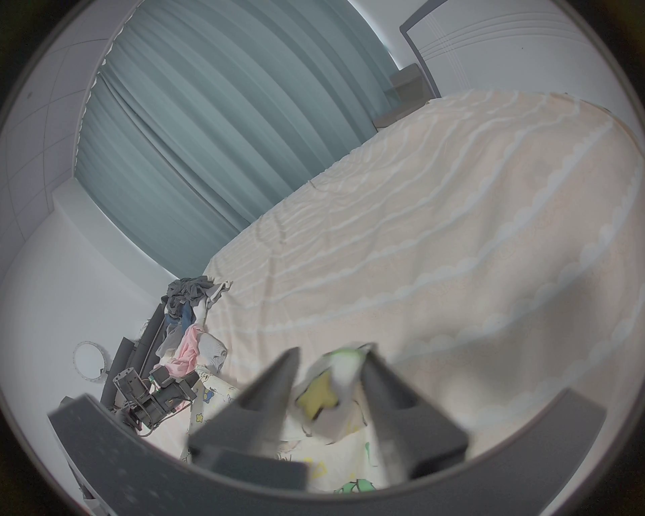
Given the point at <434, 112> and the point at <409, 305>, return the one farther from the camera.
the point at <434, 112>
camera to the point at <333, 243> longer than camera to the point at <445, 388>?
yes
Depth to the point at <342, 216>, please. Use m.
~0.431 m
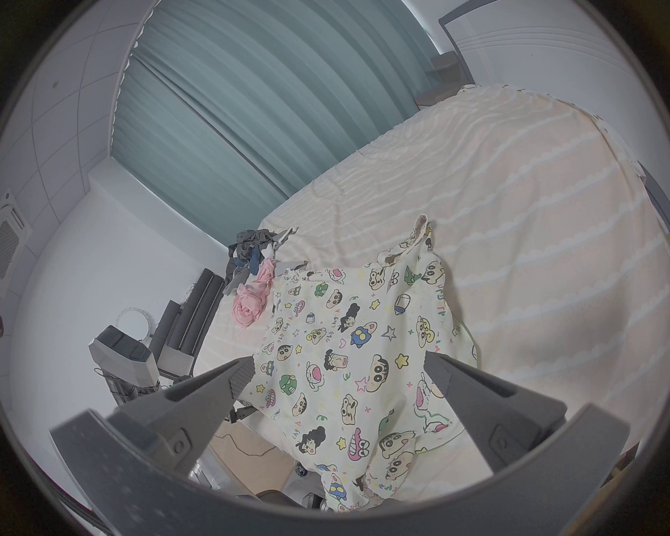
Given the point at <378, 183> and the point at <315, 122>, return the one farther from the camera.
the point at <315, 122>
camera to the point at <248, 339> longer than camera to the point at <489, 186>?
yes
Depth to the point at <179, 299>, please. Use m.
~2.086 m
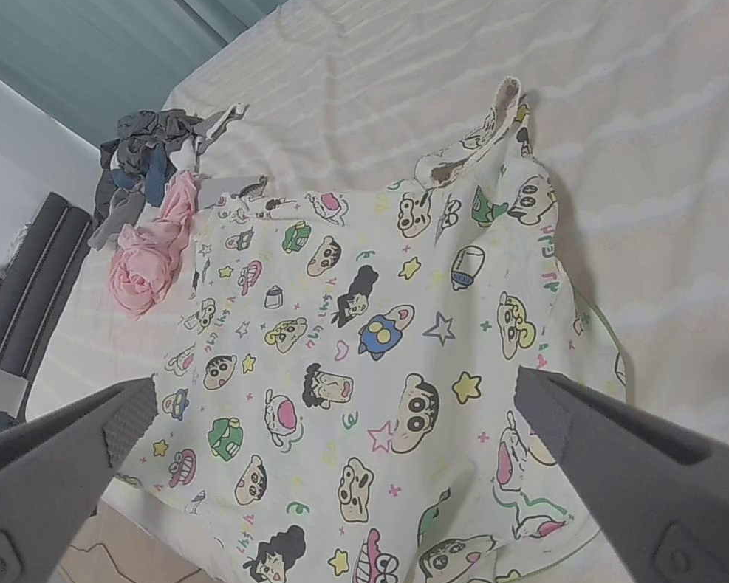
Given the point at <426, 80> and the point at <105, 57>, return the one farther from the camera.
the point at <105, 57>
camera to the point at <658, 295> longer than camera to the point at <306, 345>?
no
Depth to the point at <601, 180>, please. Use m.
~0.279 m
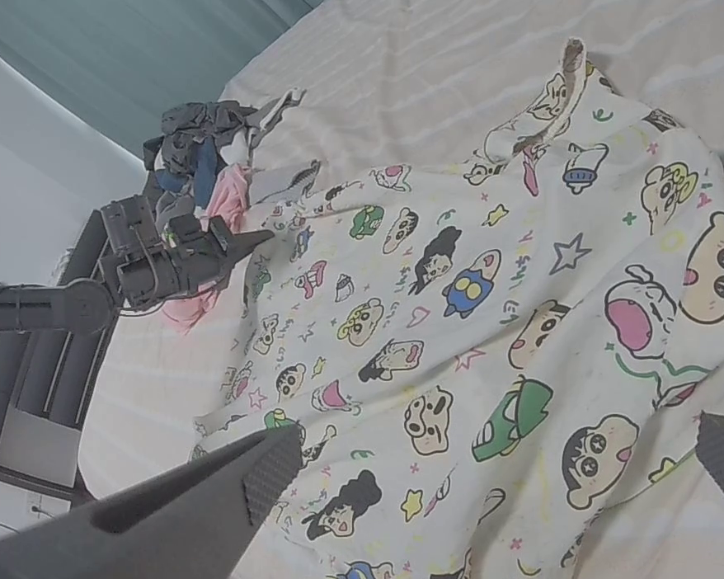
Given the point at <692, 314> and the point at <514, 572>, return the one farther from the camera.
the point at <514, 572>
camera to the point at <348, 336> longer than camera to the point at <650, 479>?
yes
Depth to the point at <572, 278>, please. Use m.
~0.236 m
